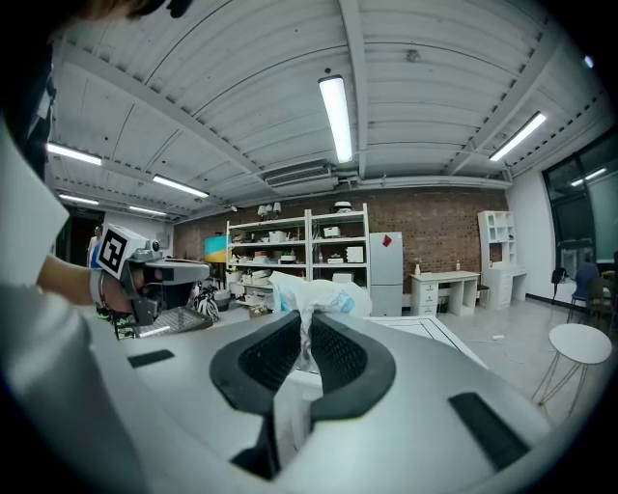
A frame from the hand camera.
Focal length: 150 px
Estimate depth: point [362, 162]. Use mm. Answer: The depth is 2212 millimetres.
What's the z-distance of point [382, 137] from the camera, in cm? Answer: About 177.1 centimetres.
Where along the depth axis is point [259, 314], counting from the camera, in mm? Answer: 2318 millimetres from the camera.
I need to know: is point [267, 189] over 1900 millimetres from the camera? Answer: Yes.
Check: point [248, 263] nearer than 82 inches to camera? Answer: No.
